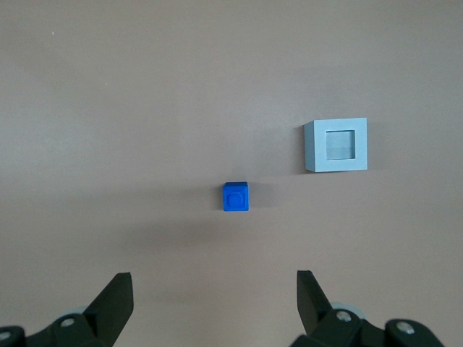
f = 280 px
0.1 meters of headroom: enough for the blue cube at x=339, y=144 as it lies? Yes
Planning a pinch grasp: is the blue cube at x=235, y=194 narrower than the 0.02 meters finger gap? No
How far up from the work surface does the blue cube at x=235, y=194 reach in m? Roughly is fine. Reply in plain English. The blue cube at x=235, y=194 rises 0.06 meters from the work surface.
